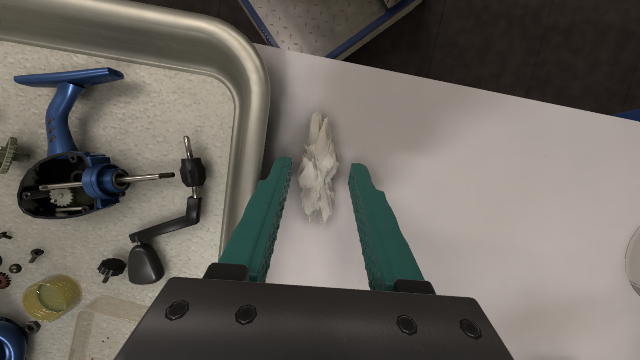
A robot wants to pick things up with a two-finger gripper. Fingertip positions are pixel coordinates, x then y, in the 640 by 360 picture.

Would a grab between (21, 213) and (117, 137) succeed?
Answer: Yes

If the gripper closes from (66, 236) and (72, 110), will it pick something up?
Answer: No

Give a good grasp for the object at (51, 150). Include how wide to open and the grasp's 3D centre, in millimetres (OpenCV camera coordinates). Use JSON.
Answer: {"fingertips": [[43, 142], [111, 134]], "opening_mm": 46, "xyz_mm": [-166, -28, 160]}

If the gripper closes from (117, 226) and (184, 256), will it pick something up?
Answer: Yes

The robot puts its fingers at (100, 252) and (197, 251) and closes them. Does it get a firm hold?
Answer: No

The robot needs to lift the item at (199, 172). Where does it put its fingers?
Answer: [[154, 204], [211, 236]]

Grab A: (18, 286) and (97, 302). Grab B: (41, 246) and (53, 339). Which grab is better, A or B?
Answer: B

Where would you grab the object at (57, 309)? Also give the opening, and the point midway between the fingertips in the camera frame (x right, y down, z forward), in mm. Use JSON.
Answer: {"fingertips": [[44, 246], [72, 339]], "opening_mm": 76, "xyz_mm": [-196, 85, 175]}

